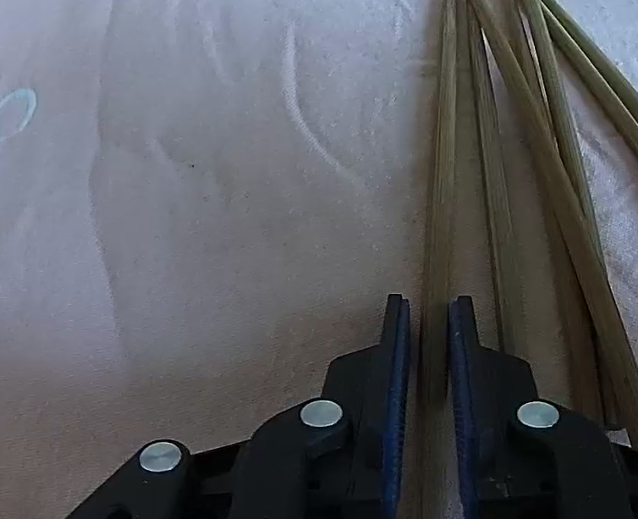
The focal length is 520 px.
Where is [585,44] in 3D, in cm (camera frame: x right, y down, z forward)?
(10.7, -8.7, 18.0)

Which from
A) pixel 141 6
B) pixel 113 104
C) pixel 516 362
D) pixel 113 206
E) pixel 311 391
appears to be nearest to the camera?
pixel 516 362

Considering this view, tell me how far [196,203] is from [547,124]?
11.4 cm

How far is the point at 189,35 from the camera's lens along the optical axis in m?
0.188

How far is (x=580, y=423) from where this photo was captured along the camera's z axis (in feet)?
0.237

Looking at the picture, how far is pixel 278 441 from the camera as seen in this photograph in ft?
0.257

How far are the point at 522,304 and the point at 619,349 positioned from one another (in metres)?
0.029

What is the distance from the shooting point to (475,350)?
9.8 centimetres

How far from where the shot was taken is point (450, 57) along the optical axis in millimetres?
176

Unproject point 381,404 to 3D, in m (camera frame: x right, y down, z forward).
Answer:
(0.010, 0.025, 0.088)

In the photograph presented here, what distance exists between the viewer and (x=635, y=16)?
0.200 meters

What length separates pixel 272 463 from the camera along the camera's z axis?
7.4 centimetres

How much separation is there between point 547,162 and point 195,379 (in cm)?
11.9

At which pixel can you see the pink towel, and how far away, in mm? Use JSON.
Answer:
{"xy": [87, 142], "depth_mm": 162}

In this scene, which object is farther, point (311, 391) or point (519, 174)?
point (519, 174)

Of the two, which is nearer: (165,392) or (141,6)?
(165,392)

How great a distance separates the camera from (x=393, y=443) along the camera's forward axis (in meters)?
0.081

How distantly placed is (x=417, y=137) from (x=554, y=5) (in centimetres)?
10.8
